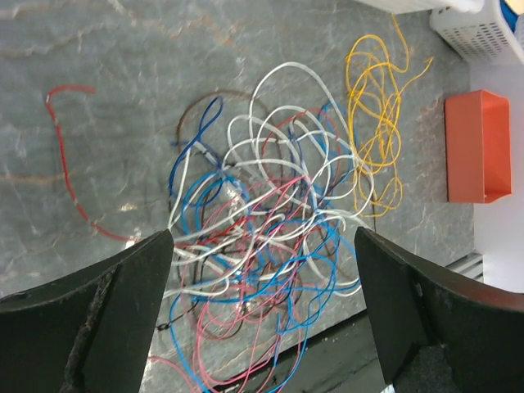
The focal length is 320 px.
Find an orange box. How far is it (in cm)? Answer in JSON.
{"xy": [477, 115], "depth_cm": 54.1}
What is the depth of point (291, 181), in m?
0.32
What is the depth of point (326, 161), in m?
0.35
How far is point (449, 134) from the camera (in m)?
0.58
